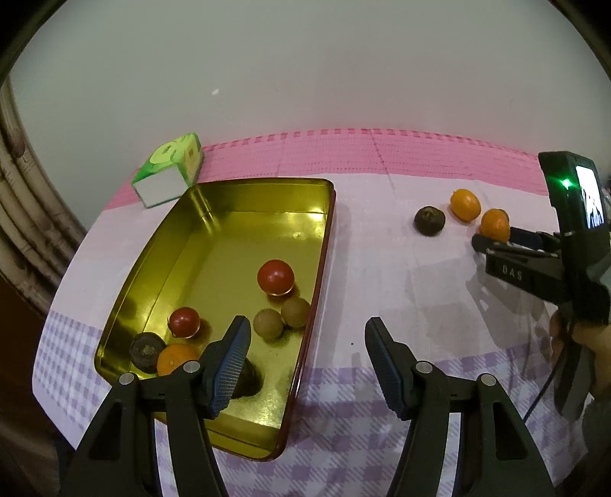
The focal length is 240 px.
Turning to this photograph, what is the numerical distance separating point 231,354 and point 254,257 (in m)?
0.156

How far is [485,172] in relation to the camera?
0.290m

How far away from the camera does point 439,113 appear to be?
33.5 centimetres

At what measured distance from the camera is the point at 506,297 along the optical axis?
0.555ft

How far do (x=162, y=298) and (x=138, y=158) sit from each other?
46.8cm

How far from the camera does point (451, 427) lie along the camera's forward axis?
0.116m

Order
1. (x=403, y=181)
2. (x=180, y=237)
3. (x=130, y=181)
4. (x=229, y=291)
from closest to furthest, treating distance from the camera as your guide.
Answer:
1. (x=229, y=291)
2. (x=180, y=237)
3. (x=403, y=181)
4. (x=130, y=181)

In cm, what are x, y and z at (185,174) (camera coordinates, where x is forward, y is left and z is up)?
(31.2, 18.7, 13.1)

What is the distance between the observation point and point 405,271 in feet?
0.673

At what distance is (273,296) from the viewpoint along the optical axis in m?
0.204

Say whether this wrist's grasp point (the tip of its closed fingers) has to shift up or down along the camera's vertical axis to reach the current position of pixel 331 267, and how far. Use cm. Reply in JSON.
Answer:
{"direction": "up", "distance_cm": 2.7}

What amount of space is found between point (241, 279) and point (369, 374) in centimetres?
14.2

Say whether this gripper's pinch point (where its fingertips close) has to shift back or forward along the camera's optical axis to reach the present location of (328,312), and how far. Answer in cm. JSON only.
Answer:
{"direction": "forward", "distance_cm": 6.0}

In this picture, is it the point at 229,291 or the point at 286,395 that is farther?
the point at 229,291

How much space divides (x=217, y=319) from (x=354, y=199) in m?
0.202

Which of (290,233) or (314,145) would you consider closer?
(290,233)

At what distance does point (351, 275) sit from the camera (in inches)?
8.26

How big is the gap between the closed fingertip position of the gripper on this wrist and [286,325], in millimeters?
62

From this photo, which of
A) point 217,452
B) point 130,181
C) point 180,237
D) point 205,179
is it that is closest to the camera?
point 217,452

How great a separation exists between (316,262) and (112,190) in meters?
0.718

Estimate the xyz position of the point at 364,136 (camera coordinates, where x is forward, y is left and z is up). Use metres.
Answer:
(0.371, -0.104, 0.218)

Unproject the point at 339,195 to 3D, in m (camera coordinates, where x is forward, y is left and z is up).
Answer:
(0.278, -0.040, 0.077)

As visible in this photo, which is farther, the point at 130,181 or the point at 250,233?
the point at 130,181

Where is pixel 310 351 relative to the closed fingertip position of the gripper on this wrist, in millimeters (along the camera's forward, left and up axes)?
(36, -3, -34)

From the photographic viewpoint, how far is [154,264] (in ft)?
0.689

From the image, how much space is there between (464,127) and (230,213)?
47.1 cm

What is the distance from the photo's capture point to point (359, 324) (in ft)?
0.594
